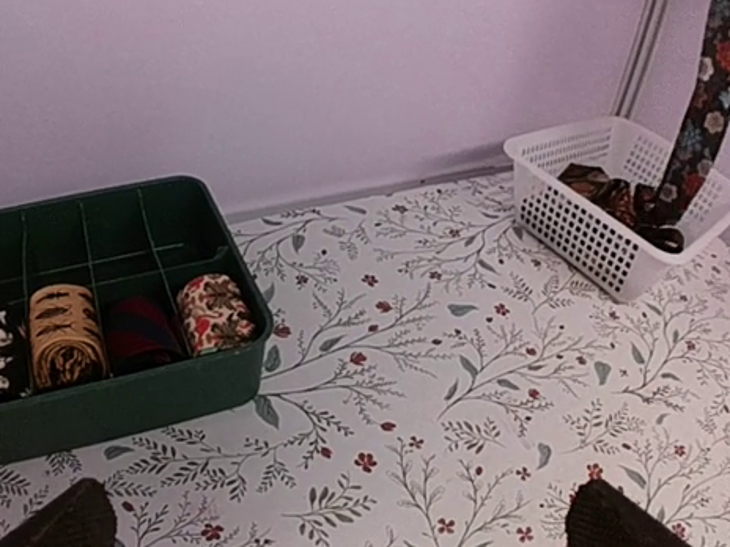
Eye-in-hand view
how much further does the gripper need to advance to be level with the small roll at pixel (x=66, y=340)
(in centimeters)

22 cm

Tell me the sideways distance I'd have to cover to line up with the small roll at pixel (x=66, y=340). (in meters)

0.19 m to the left

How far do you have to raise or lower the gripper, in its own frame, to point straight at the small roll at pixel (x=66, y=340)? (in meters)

0.12 m down

